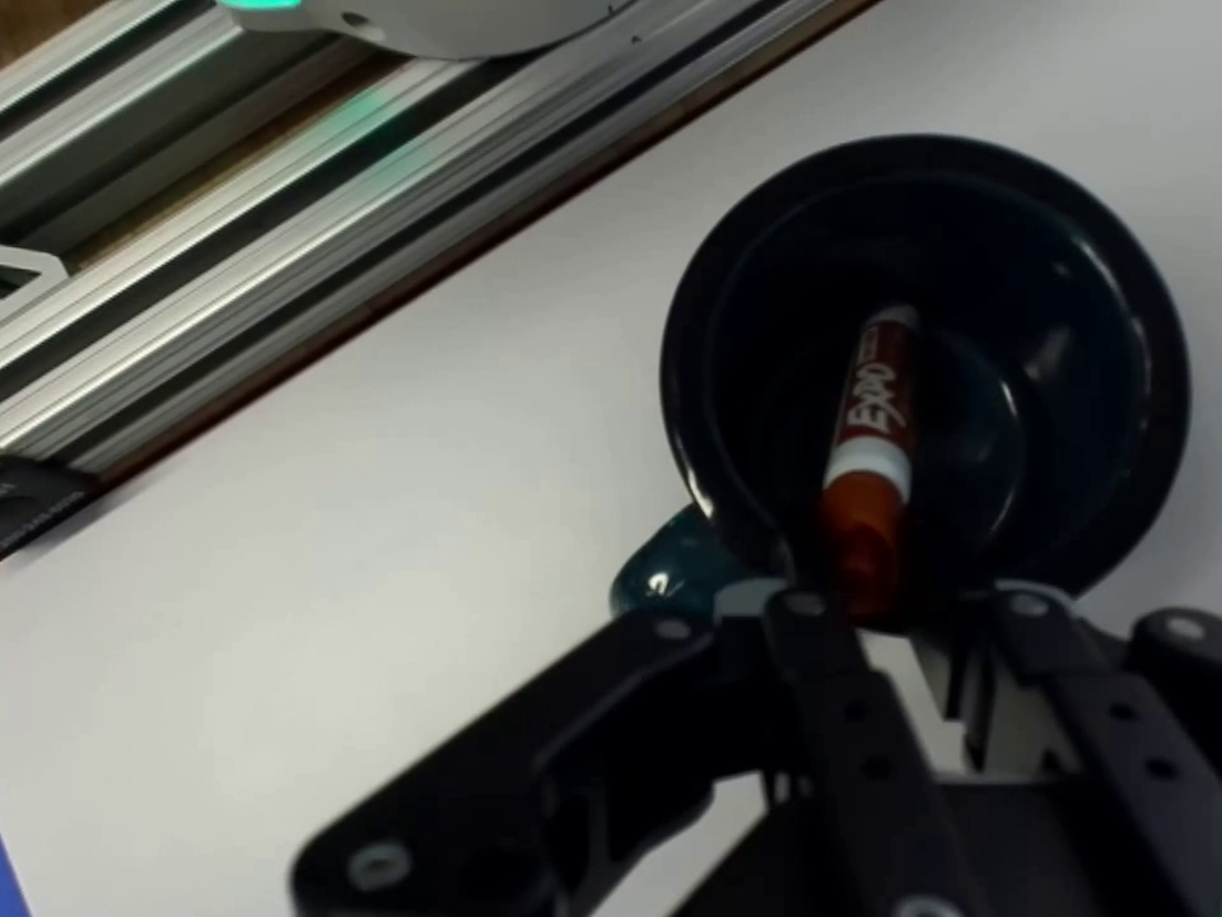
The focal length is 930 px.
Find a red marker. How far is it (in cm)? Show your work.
Position in the image: (871, 454)
Opposite edges: (830, 455), (910, 466)
Size in pixels = sqrt((910 - 830)^2 + (466 - 455)^2) = 81 px
Real size ≈ 1.5 cm
Distance = focal length * real size / size in pixels = 930 * 1.5 / 81 = 17.2 cm
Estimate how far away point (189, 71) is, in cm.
28.2
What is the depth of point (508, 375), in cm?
29.2
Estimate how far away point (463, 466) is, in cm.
28.8
